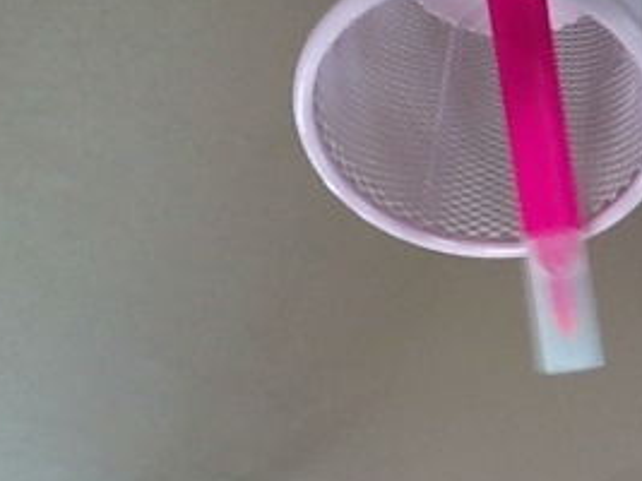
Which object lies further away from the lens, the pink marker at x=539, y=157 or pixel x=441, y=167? pixel x=441, y=167
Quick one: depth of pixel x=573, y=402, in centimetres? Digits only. 46.8
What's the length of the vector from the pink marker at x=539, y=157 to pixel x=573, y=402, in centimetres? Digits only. 27.0
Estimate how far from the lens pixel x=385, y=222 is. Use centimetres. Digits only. 25.1
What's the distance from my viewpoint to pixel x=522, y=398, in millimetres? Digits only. 472
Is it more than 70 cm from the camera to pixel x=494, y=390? no
